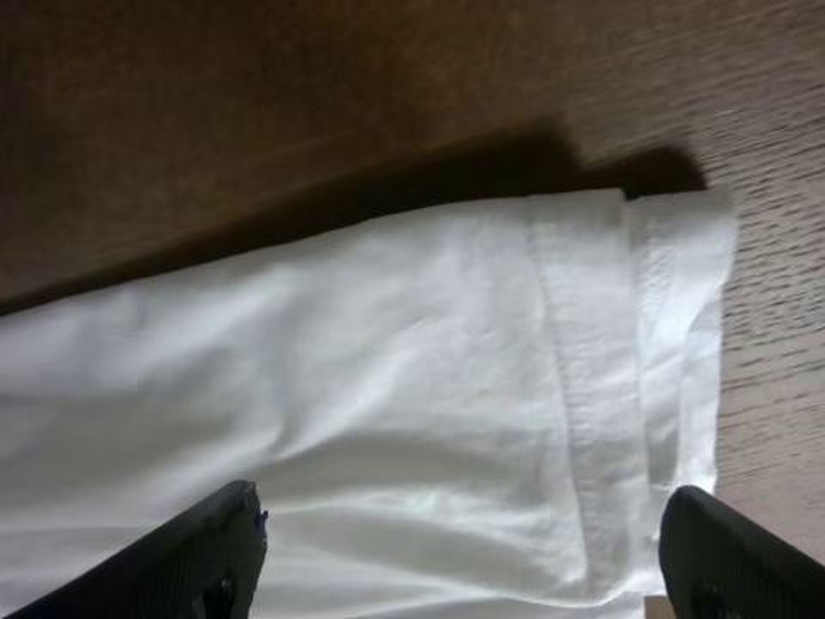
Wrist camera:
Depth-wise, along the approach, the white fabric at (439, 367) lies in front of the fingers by 2.3in.
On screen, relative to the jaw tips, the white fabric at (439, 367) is higher.
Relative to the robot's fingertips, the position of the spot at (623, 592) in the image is lower.
